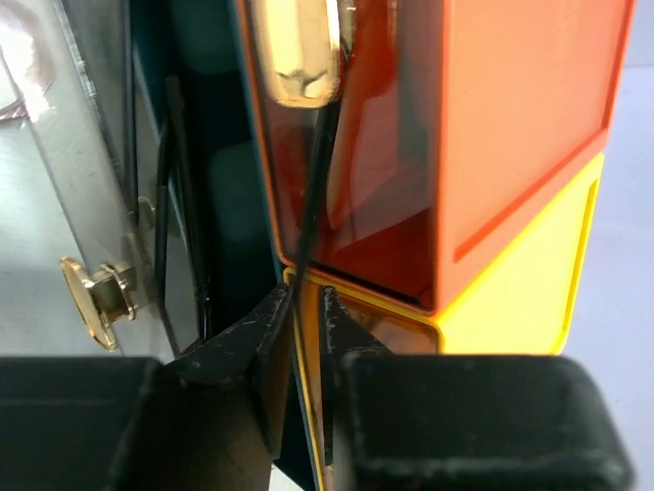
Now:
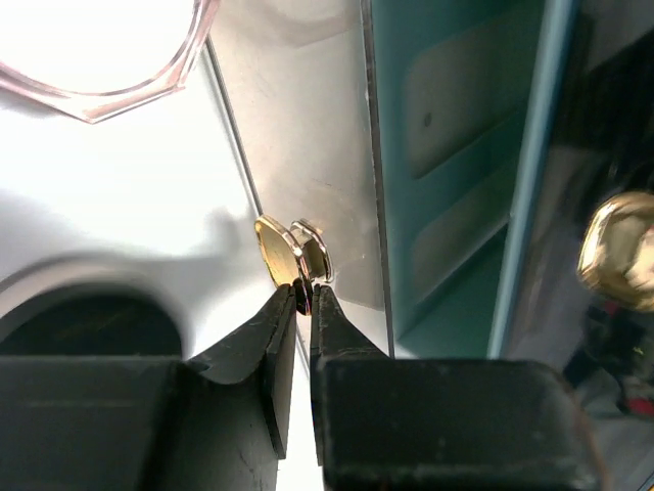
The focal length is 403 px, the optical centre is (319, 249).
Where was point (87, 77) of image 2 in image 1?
out of view
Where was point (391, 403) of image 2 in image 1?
on the gripper
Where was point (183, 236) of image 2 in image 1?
out of view
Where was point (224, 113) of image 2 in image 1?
out of view
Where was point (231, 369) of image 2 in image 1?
on the gripper
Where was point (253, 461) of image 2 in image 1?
on the gripper
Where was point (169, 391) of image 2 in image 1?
on the gripper
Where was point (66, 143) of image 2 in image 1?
out of view
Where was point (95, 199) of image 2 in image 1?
out of view
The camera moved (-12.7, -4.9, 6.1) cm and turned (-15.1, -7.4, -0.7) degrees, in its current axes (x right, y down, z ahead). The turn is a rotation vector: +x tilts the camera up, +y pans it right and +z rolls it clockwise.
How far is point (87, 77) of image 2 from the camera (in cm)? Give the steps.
In image 1: out of view, so can't triangulate
Depth by eye: about 11.5 cm
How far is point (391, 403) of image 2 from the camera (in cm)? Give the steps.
In image 1: it moves with the camera, so can't triangulate
Depth by eye: about 3.2 cm
